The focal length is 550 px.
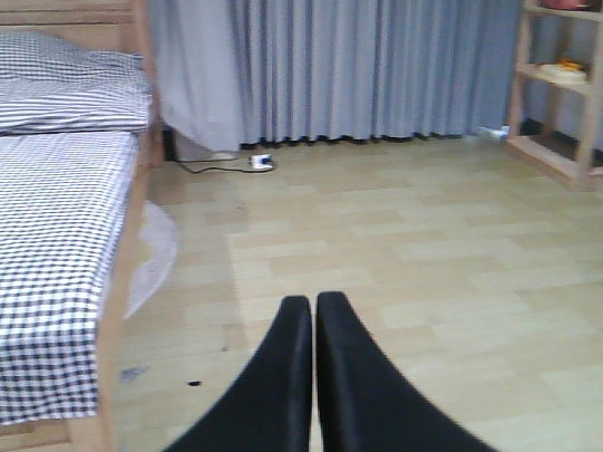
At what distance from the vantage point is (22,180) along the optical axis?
144.8 cm

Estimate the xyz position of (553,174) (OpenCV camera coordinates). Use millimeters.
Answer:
(1300, -266, 2836)

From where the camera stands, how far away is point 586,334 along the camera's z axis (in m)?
1.705

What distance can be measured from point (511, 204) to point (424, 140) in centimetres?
100.2

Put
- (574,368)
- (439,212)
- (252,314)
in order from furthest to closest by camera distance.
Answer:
(439,212) > (252,314) > (574,368)

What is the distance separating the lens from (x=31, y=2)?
2.507 m

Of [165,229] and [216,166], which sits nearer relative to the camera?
[165,229]

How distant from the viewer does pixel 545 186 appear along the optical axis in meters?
2.772

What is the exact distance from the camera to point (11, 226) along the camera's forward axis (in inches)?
47.16

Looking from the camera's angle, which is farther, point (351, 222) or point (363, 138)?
point (363, 138)

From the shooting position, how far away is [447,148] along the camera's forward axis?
3.303 meters

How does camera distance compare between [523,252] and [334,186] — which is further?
[334,186]

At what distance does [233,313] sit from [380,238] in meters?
0.744

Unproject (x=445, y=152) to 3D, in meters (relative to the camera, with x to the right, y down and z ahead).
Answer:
(0.851, -0.436, 3.237)

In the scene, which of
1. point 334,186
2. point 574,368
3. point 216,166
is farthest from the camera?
point 216,166

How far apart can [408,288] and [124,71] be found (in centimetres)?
160.9

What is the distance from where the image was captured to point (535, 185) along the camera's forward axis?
2.787m

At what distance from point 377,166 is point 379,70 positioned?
620 mm

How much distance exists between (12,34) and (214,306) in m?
1.645

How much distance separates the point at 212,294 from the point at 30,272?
877 millimetres

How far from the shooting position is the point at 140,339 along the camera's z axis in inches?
65.33

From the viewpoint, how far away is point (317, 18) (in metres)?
3.002

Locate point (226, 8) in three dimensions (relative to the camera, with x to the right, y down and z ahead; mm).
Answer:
(-385, -1123, 2802)
